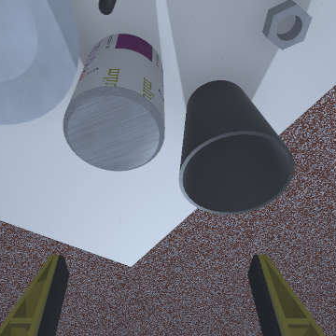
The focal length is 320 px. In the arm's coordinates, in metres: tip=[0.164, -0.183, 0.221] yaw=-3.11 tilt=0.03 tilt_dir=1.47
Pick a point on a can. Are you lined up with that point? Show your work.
Can: at (117, 105)
Going straight down, the gripper lands at: (157, 42)
Offset right in the picture ≈ -0.026 m
Offset up in the picture ≈ -0.002 m
Picture right, in the arm's axes = (cos(yaw), sin(yaw)) = (cos(-3.11), sin(-3.11)) = (-1.000, -0.032)
Picture up, in the arm's axes = (-sin(yaw), cos(yaw)) = (0.032, -1.000)
Move = offset right × picture right + offset up × picture up = -0.026 × (-1.000, -0.032) + (-0.002) × (0.032, -1.000) = (0.026, 0.003) m
Goal = tip + move = (0.164, -0.183) + (0.026, 0.003) = (0.190, -0.180) m
Length of the move = √(0.026² + 0.003²) = 0.026 m
Lined up (within 0.02 m)? 0.026 ≥ 0.02, so no
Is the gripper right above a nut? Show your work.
Nut: at (293, 32)
Going straight down, the gripper lands at: (157, 42)
Offset right in the picture ≈ 0.119 m
Offset up in the picture ≈ 0.009 m
Picture right, in the arm's axes = (cos(yaw), sin(yaw)) = (cos(-3.11), sin(-3.11)) = (-1.000, -0.032)
Picture up, in the arm's axes = (-sin(yaw), cos(yaw)) = (0.032, -1.000)
Move = offset right × picture right + offset up × picture up = 0.119 × (-1.000, -0.032) + 0.009 × (0.032, -1.000) = (-0.119, -0.013) m
Goal = tip + move = (0.164, -0.183) + (-0.119, -0.013) = (0.045, -0.196) m
Length of the move = √((-0.119)² + (-0.013)²) = 0.120 m
Lined up (within 0.02 m)? 0.120 ≥ 0.02, so no
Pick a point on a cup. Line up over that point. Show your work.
Cup: at (231, 160)
Going straight down, the gripper lands at: (157, 42)
Offset right in the picture ≈ 0.075 m
Offset up in the picture ≈ -0.102 m
Picture right, in the arm's axes = (cos(yaw), sin(yaw)) = (cos(-3.11), sin(-3.11)) = (-1.000, -0.032)
Picture up, in the arm's axes = (-sin(yaw), cos(yaw)) = (0.032, -1.000)
Move = offset right × picture right + offset up × picture up = 0.075 × (-1.000, -0.032) + (-0.102) × (0.032, -1.000) = (-0.078, 0.100) m
Goal = tip + move = (0.164, -0.183) + (-0.078, 0.100) = (0.086, -0.083) m
Length of the move = √((-0.078)² + 0.100²) = 0.127 m
Lined up before the move (within 0.02 m)? 0.127 ≥ 0.02, so no
